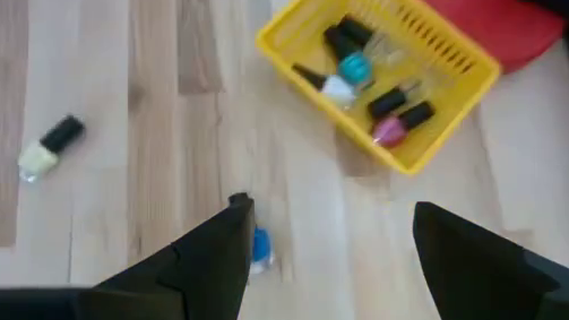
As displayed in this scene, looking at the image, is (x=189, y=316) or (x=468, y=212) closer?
(x=189, y=316)

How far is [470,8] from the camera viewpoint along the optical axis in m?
0.309

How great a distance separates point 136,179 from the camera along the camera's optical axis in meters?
0.309

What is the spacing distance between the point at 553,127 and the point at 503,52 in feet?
0.271

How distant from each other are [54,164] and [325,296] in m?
0.248

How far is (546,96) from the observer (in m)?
0.321

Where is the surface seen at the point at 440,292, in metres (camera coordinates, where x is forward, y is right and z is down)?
(0.087, 0.038, 0.032)

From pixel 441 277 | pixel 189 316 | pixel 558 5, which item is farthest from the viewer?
pixel 558 5

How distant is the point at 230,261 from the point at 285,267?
0.727 ft

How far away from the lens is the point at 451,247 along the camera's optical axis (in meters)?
0.080

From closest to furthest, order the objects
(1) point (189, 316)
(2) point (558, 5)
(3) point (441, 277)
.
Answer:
(1) point (189, 316), (3) point (441, 277), (2) point (558, 5)

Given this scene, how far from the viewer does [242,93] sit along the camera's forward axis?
1.062ft

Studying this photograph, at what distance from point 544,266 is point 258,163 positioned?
257 millimetres

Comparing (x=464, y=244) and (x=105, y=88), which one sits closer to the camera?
(x=464, y=244)

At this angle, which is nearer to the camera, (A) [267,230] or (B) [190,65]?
(A) [267,230]

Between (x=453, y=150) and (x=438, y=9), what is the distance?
0.405 feet

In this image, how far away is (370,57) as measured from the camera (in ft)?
1.033

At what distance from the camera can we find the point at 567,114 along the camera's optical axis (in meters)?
0.317

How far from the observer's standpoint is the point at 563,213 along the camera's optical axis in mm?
301

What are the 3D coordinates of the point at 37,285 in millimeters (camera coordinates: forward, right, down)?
(293, -191, 98)

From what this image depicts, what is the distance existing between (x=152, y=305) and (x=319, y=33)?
0.312 m

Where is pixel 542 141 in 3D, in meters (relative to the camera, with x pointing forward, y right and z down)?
(0.313, 0.228, -0.016)

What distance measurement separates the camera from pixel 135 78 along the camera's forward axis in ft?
1.072
